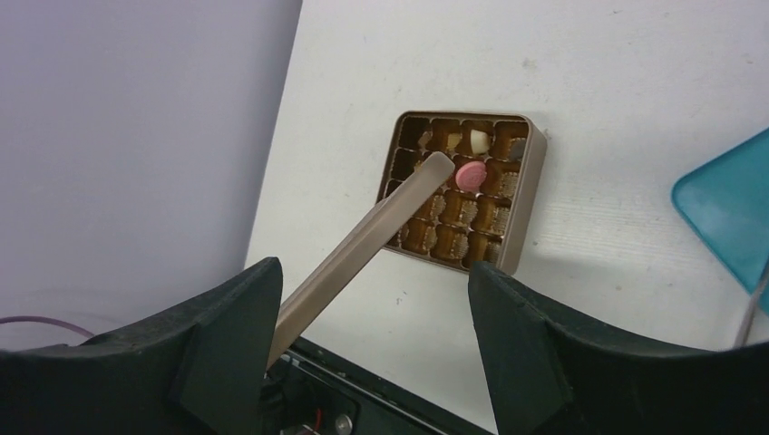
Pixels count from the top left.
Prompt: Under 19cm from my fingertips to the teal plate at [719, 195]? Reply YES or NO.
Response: NO.

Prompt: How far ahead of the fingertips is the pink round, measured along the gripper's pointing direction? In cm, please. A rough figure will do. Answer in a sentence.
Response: The approach-axis offset between the TCP and the pink round is 26cm.

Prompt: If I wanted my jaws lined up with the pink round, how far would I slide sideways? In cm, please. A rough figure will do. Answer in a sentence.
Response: Measured left/right from the fingertips, the pink round sits 11cm right.

